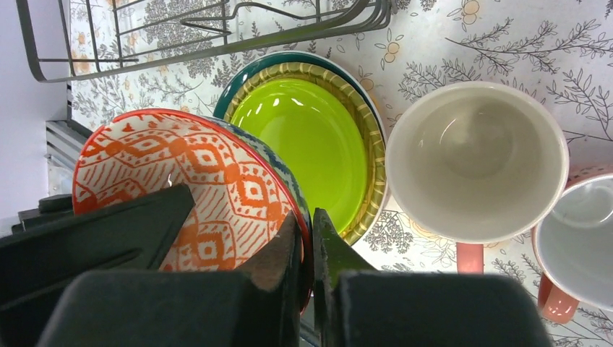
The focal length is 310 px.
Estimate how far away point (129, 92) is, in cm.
45.4
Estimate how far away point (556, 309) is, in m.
0.177
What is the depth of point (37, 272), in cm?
12.2
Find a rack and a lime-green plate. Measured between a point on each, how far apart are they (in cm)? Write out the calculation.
Rack: pixel (207, 35), depth: about 35.9 cm
Lime-green plate: pixel (292, 115), depth: about 27.4 cm
Gap in the image plane: about 15.0 cm
Depth gap = 35.9 - 27.4 = 8.5 cm
Straight-line distance = sqrt(gap in the image plane^2 + depth gap^2) = sqrt(15.0^2 + 8.5^2) = 17.2 cm
